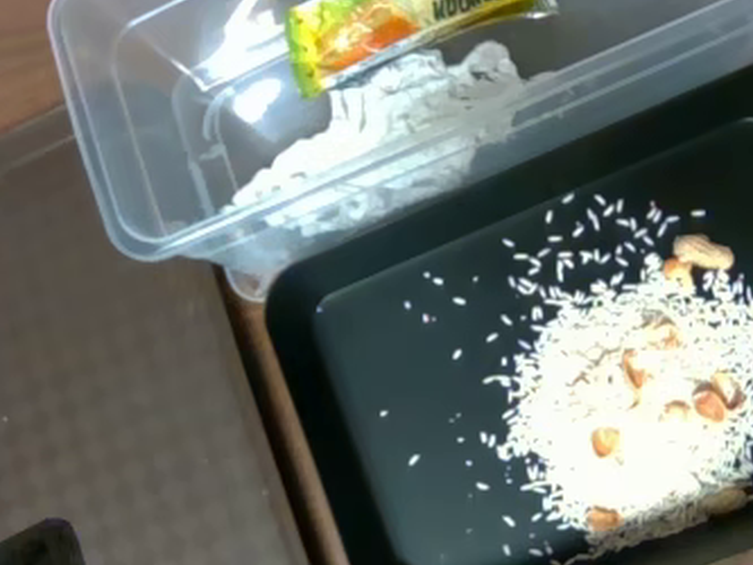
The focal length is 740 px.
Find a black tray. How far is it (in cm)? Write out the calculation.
Location: (742, 152)
Edge pixels: (549, 155), (703, 563)
Apparent size = √((703 − 549)² + (563 − 155)²) = 436 px
True size ≈ 20.0 cm
Distance = focal length × true size / apparent size = 740 × 20.0 / 436 = 33.9 cm
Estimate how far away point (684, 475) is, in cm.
33.6
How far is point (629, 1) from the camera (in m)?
0.378
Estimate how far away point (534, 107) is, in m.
0.292
